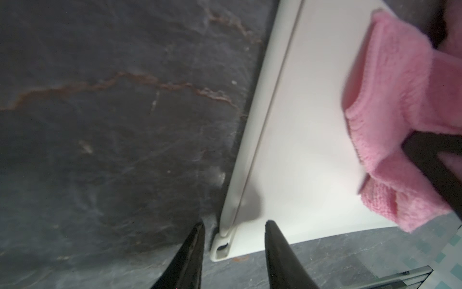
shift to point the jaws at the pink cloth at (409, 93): 11.1 cm right, then 6.7 cm up
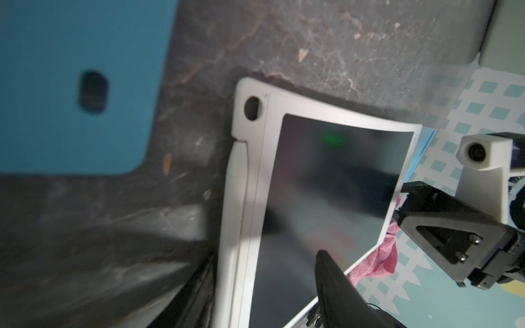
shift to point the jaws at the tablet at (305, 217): 2.5 cm right, then 0.9 cm up
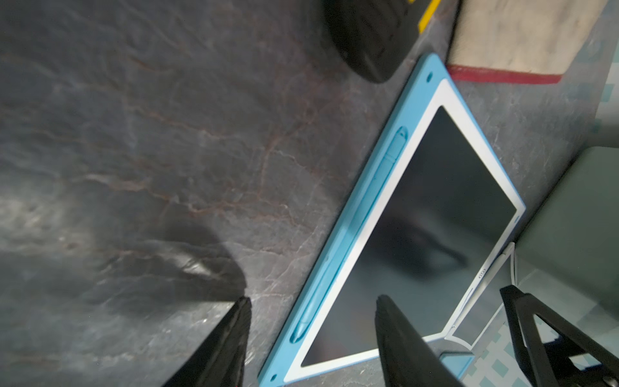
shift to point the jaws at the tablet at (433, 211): 8.2 cm right, then 0.9 cm up
